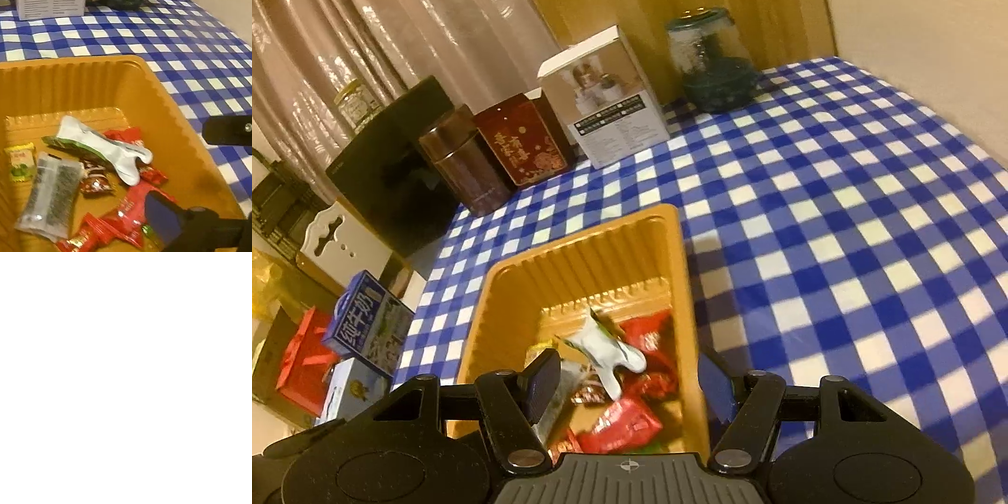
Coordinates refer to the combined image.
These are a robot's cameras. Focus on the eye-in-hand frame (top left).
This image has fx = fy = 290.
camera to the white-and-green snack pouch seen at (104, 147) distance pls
29 cm
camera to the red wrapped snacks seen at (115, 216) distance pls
25 cm
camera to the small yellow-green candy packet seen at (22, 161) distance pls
28 cm
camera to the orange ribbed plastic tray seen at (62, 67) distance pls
32 cm
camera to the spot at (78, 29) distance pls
52 cm
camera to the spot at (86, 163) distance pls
30 cm
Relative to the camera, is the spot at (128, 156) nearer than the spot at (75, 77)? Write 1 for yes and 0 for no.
1
